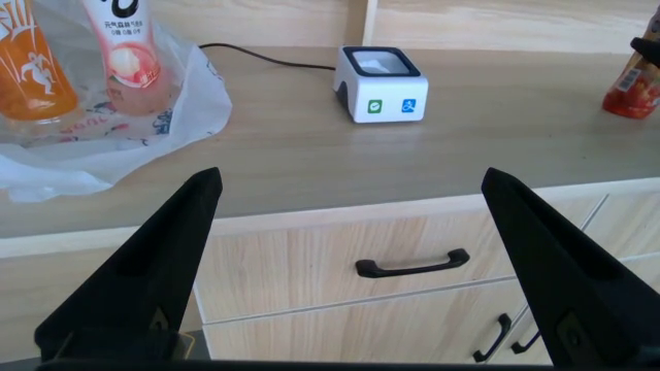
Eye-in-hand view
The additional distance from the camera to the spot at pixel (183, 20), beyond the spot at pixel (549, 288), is 20.2 inches.
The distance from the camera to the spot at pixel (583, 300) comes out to 3.0 inches.
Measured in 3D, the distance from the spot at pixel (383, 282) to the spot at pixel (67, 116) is 15.4 inches.
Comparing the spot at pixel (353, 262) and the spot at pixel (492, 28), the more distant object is the spot at pixel (492, 28).
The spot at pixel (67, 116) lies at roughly 14.4 inches from the camera.
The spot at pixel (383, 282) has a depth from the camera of 15.0 inches.
